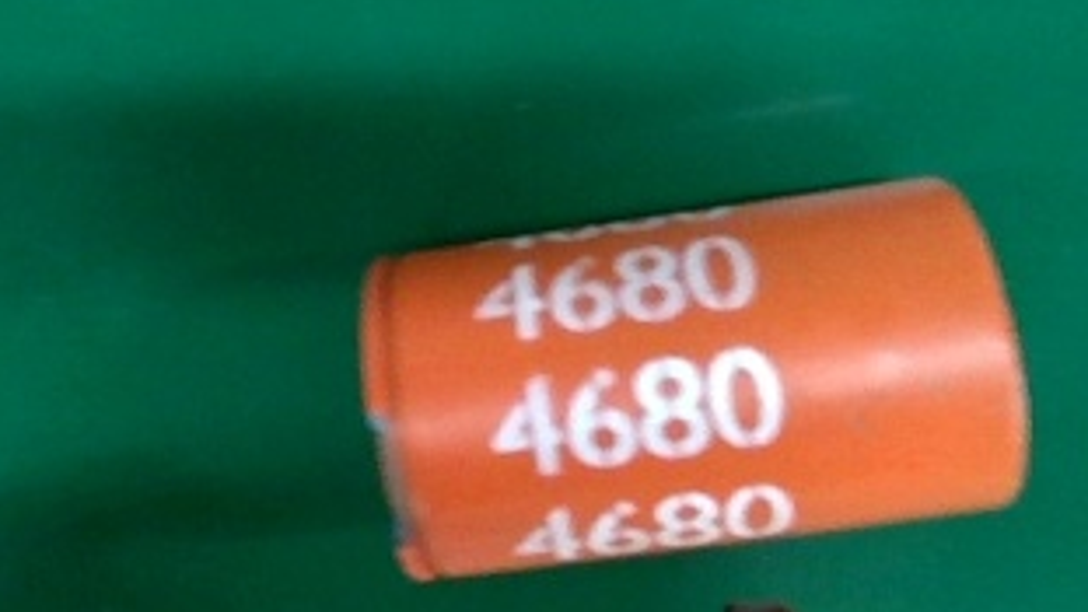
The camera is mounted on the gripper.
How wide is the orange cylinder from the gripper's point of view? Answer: about 1.6 in
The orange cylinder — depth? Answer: about 6.4 in
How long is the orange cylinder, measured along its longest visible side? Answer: about 3.1 in
